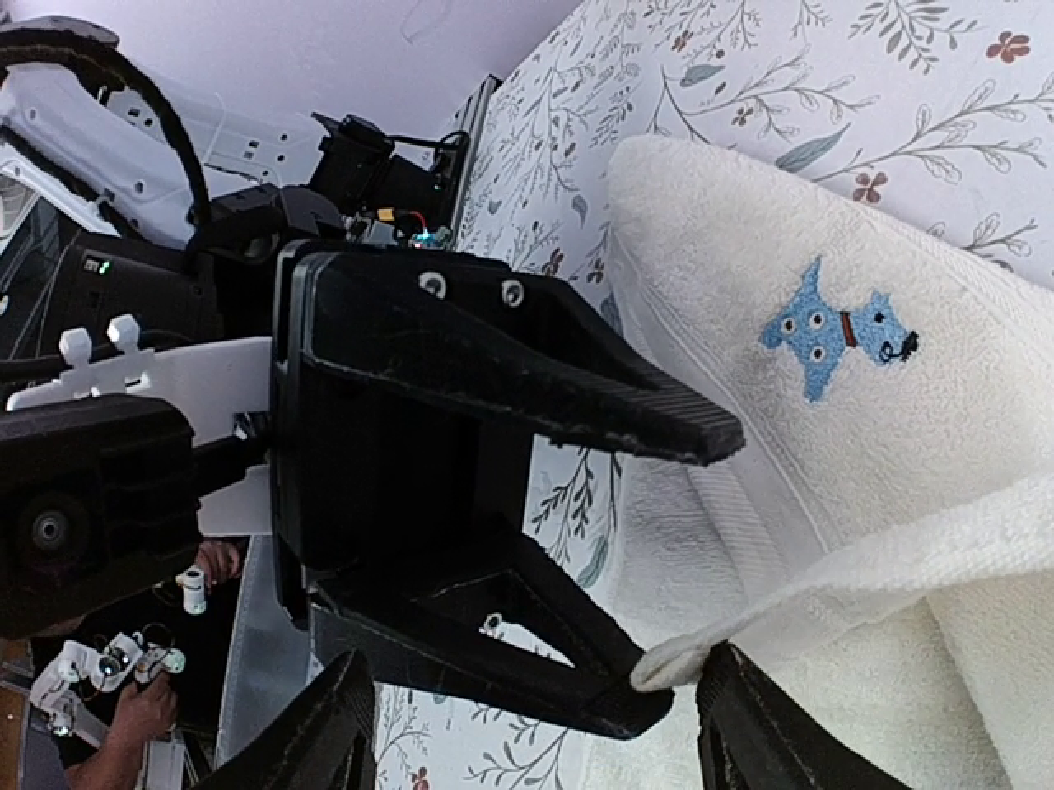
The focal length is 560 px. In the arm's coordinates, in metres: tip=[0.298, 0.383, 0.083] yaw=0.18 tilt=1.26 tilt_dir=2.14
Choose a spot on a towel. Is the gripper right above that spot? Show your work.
Towel: at (880, 361)
Going straight down, the gripper lands at: (537, 678)
Gap right in the picture ≈ 0.065 m
Gap up in the picture ≈ 0.062 m
Picture right, in the arm's axes = (cos(yaw), sin(yaw)) = (cos(0.18), sin(0.18)) = (0.984, 0.179)
Picture up, in the arm's axes = (-sin(yaw), cos(yaw)) = (-0.179, 0.984)
Move = gap right · picture right + gap up · picture up = 0.065 · (0.984, 0.179) + 0.062 · (-0.179, 0.984) = (0.053, 0.073) m
New position = tip + move = (0.298, 0.383) + (0.053, 0.073) = (0.351, 0.456) m
Distance to move = √(0.053² + 0.073²) = 0.090 m
Lined up (within 0.02 m)? 0.090 ≥ 0.02, so no
